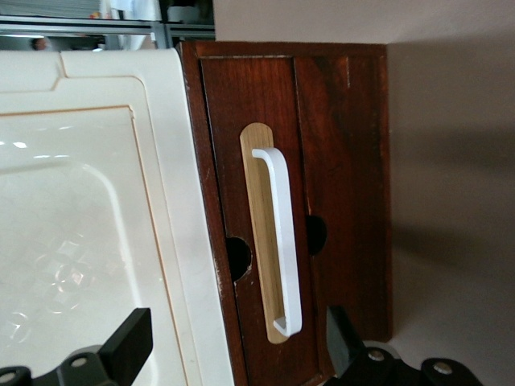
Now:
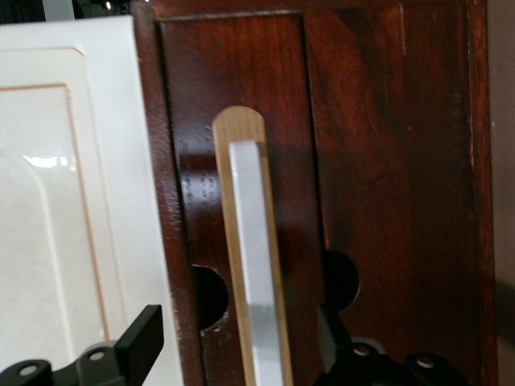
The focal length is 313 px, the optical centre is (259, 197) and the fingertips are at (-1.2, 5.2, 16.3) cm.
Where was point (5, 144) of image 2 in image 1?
[80, 156]
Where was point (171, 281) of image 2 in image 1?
[214, 249]
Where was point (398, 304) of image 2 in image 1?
[347, 244]
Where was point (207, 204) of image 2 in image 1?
[236, 193]
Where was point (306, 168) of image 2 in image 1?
[295, 163]
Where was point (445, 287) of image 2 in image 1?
[369, 230]
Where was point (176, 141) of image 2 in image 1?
[215, 149]
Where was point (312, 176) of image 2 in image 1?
[300, 168]
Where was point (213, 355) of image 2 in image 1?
[242, 297]
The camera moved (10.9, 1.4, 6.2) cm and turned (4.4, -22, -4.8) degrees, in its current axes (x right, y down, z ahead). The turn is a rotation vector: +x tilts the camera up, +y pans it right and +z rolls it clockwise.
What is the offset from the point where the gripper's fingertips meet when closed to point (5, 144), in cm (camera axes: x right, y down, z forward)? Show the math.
Match in image 1: (80, 156)
Lens distortion: small
Corrected for the turn = (80, 156) rotated by (-4.4, 22, 4.8) degrees = (219, 176)
Shift in x = 219 − 5 = 214 px
Pixels from centre = 219 − 259 = -40 px
Depth = (focal length × move right − pixels from centre × move ahead) ÷ shift = (313 × 10.9 − (-40) × 6.2) ÷ 214 = (3411.7 − (-248)) ÷ 214 = 3659.7 ÷ 214 = 17.1 cm
Right of the camera = (x − centre x) × depth ÷ focal length = (5 − 259) × 17.1 ÷ 313 = -13.9 cm
Down from the camera = (y − centre y) × depth ÷ focal length = (144 − 197) × 17.1 ÷ 313 = -2.9 cm
From the fingertips = (right, down, depth) − fingertips = (-13.9, -2.9, 17.1) − (-1.2, 5.2, 16.3) = (-12.7, -8.1, 0.8) cm
If I closed now, would that point be between the fingertips? no
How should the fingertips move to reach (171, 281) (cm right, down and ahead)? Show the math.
Match in image 1: (214, 249)
Lens distortion: small
Corrected for the turn = (214, 249) rotated by (-4.4, 22, 4.8) degrees = (331, 277)
Shift in x = 331 − 171 = 160 px
Pixels from centre = 331 − 259 = 72 px
Depth = (focal length × move right − pixels from centre × move ahead) ÷ shift = (313 × 10.9 − 72 × 6.2) ÷ 160 = (3411.7 − 446.4) ÷ 160 = 2965.3 ÷ 160 = 18.5 cm
Right of the camera = (x − centre x) × depth ÷ focal length = (171 − 259) × 18.5 ÷ 313 = -5.2 cm
Down from the camera = (y − centre y) × depth ÷ focal length = (281 − 197) × 18.5 ÷ 313 = 5.0 cm
From the fingertips = (right, down, depth) − fingertips = (-5.2, 5.0, 18.5) − (-1.2, 5.2, 16.3) = (-4.0, -0.2, 2.2) cm
If I closed now, would that point be between the fingertips? no
